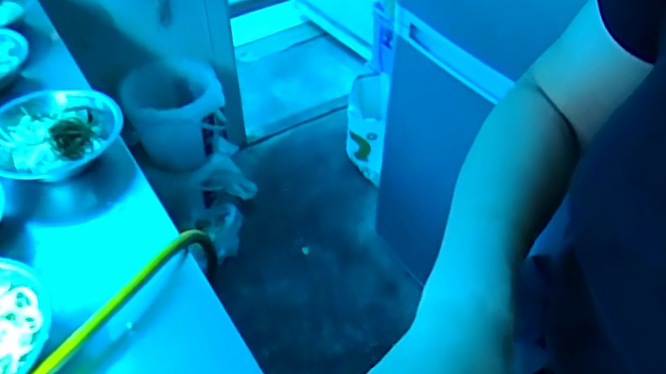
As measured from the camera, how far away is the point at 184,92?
5.040ft

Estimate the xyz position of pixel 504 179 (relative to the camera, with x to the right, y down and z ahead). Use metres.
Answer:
(0.104, -0.004, 0.342)

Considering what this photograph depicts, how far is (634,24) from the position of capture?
305mm

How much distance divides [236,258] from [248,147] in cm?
48.0

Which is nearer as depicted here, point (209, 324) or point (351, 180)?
point (209, 324)

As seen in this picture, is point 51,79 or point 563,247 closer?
point 563,247

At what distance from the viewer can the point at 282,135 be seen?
75.87 inches

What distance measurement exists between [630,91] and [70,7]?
1.366 m

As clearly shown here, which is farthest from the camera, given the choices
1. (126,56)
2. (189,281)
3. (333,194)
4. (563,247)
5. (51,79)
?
(333,194)

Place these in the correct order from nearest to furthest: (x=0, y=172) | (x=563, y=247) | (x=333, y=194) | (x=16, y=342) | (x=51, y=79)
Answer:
1. (x=563, y=247)
2. (x=16, y=342)
3. (x=0, y=172)
4. (x=51, y=79)
5. (x=333, y=194)

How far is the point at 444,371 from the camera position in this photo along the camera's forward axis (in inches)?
9.66

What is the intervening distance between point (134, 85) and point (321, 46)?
1127mm

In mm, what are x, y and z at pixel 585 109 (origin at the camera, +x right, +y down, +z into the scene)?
(149, -46, 334)

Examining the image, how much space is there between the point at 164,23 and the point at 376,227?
806 millimetres

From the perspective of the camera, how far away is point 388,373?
255mm

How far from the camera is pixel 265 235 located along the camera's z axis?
1586 millimetres

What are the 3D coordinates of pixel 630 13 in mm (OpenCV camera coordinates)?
(161, -94, 307)

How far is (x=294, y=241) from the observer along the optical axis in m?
1.594

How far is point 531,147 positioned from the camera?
0.345 m

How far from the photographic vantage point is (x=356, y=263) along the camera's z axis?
5.138ft

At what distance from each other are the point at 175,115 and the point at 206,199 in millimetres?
295

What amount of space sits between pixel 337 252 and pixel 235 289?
0.313 metres

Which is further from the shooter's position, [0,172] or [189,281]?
[0,172]
